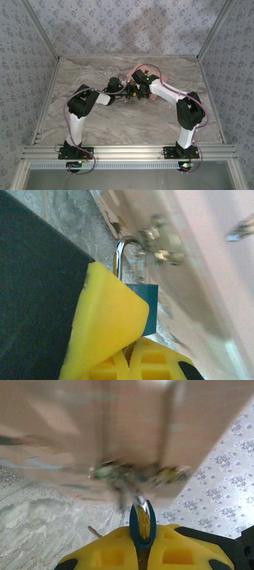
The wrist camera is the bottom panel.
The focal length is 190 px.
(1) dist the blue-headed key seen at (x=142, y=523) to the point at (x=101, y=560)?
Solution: Around 0.022 meters
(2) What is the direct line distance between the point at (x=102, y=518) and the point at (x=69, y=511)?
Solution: Around 0.174 meters
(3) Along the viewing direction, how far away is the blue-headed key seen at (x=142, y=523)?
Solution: Around 0.082 meters
